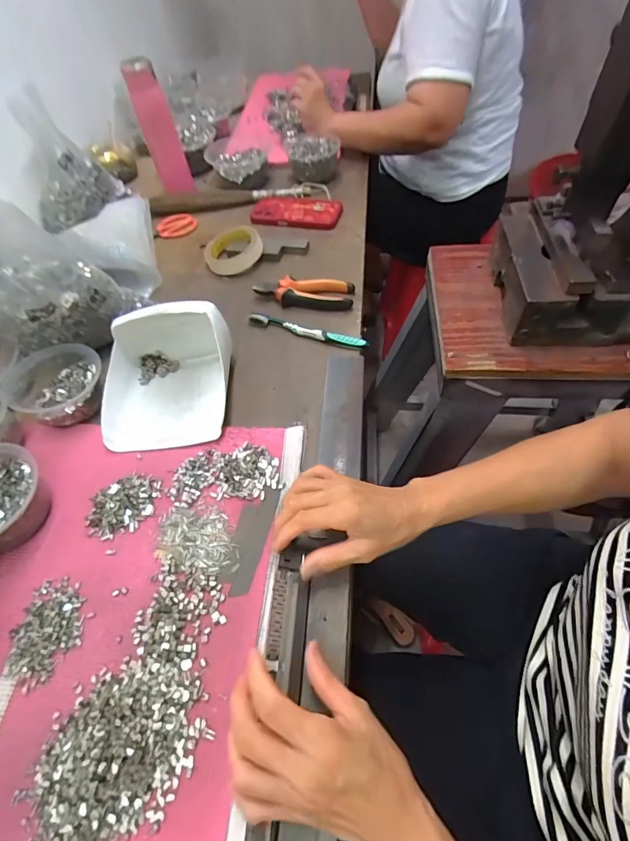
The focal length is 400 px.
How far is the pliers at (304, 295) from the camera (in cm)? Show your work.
Edge pixels: (253, 287), (354, 294)
True span parallel to the image plane: about 15.6 cm
Span in the image = sqrt((354 - 253)^2 + (294 - 287)^2) = 101 px
Distance from the camera = focal length * true span / span in the image = 400 * 15.6 / 101 = 61.8 cm
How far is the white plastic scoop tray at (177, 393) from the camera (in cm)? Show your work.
Edge pixels: (166, 302), (166, 450)
True span parallel to the image plane: about 18.0 cm
Span in the image = 450 - 302 = 148 px
Distance from the camera = focal length * true span / span in the image = 400 * 18.0 / 148 = 48.6 cm
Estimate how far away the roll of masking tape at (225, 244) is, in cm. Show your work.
Edge pixels: (207, 265), (261, 238)
True span parallel to the image plane: about 10.5 cm
Span in the image = sqrt((261 - 207)^2 + (265 - 238)^2) = 60 px
Distance from the camera = focal length * true span / span in the image = 400 * 10.5 / 60 = 70.0 cm
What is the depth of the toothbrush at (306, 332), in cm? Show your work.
Edge pixels: (249, 318), (367, 346)
True span parallel to the image plane: about 17.2 cm
Span in the image = sqrt((367 - 249)^2 + (346 - 318)^2) = 121 px
Distance from the camera = focal length * true span / span in the image = 400 * 17.2 / 121 = 56.9 cm
